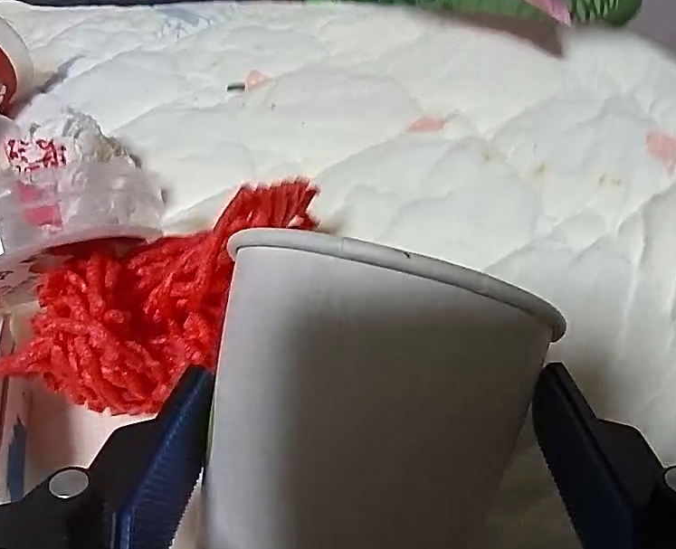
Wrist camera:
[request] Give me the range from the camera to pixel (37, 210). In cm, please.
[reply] 14.3 centimetres
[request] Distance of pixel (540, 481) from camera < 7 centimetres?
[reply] No
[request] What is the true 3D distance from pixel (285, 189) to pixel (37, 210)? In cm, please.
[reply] 7.4 centimetres
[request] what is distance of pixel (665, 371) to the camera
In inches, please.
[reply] 6.0 inches
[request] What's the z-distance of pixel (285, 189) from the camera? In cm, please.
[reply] 16.0 centimetres
